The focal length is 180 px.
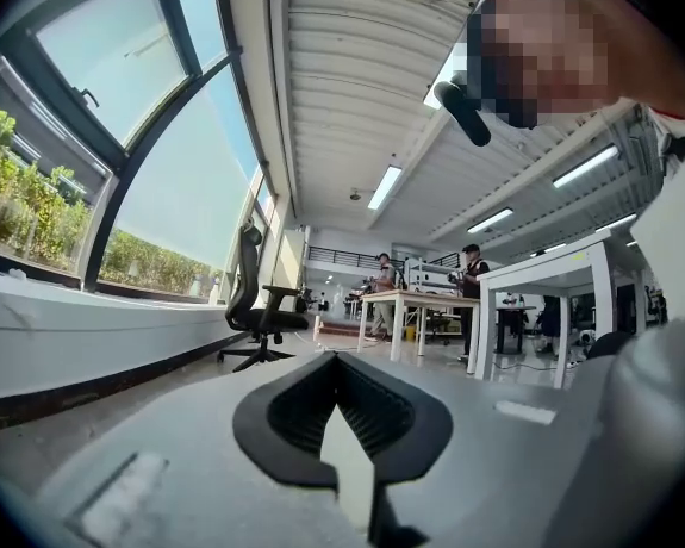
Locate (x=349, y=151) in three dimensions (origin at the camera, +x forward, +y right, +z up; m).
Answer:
(2.419, 0.125, 1.858)

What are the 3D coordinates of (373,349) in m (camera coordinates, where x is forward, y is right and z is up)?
(2.483, 0.446, -1.083)

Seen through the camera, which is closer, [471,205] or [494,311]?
[494,311]

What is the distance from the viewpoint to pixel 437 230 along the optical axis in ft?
14.283

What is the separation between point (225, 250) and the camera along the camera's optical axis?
1905mm

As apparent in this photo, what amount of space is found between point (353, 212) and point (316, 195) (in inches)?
39.96

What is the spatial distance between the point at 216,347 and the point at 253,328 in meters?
0.601

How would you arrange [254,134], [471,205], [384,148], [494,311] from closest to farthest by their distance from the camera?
1. [494,311]
2. [254,134]
3. [384,148]
4. [471,205]

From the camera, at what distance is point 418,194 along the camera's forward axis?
10.585 feet

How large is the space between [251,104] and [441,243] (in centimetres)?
520.4

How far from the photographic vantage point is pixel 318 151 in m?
2.460

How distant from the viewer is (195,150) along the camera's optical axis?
1.004m

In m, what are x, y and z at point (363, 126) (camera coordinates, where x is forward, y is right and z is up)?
(1.949, 0.303, 1.922)

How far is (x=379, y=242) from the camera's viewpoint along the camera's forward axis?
4813 millimetres

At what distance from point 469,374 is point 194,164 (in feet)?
10.032

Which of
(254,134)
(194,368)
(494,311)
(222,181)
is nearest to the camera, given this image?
(494,311)

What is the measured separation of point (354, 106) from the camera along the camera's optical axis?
166.1cm

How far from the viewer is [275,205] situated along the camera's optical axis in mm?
3210

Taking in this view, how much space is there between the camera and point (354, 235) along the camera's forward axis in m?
4.787

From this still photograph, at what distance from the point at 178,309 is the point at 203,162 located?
123.1cm

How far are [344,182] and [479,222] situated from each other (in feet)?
9.536

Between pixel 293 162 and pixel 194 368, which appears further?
pixel 293 162

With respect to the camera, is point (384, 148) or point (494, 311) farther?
point (384, 148)
